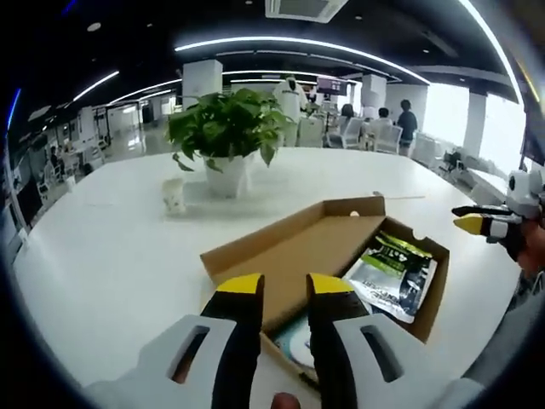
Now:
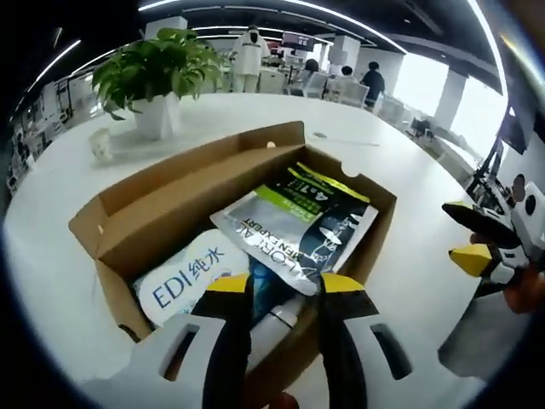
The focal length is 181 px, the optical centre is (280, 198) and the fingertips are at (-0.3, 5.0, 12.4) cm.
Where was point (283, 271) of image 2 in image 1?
[393, 311]
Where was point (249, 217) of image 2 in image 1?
[365, 279]
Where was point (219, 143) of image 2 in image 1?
[308, 212]
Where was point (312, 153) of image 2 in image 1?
[390, 223]
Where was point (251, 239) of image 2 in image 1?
[370, 294]
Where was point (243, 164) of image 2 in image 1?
[343, 235]
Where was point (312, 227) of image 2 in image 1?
[403, 281]
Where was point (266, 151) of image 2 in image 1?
[354, 221]
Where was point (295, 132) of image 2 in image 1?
[378, 205]
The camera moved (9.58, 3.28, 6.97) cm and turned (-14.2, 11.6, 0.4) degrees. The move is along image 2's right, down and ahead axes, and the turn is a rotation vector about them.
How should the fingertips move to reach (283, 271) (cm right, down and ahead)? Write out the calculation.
Match in image 1: (393, 311)
Lens distortion: too large to triangulate
Depth by eye ≈ 13.3 cm
Right of the camera ≈ 0.3 cm
Down from the camera ≈ 5.7 cm
Offset = (right, down, depth) − fingertips = (0.3, 5.7, 13.3) − (-0.3, 5.0, 12.4) = (0.6, 0.7, 0.9) cm
Would closing now pinch that exact spot? maybe
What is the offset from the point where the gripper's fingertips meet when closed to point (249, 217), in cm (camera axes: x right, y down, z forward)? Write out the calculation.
Match in image 1: (365, 279)
Lens distortion: too large to triangulate
Depth by eye ≈ 17.1 cm
Right of the camera = (x − centre x) × depth / focal length = (249 − 280) × 17.1 / 181 = -2.9 cm
Down from the camera = (y − centre y) × depth / focal length = (217 − 198) × 17.1 / 181 = 1.8 cm
Offset = (right, down, depth) − fingertips = (-2.9, 1.8, 17.1) − (-0.3, 5.0, 12.4) = (-2.6, -3.2, 4.7) cm
Would closing now pinch that exact spot? no
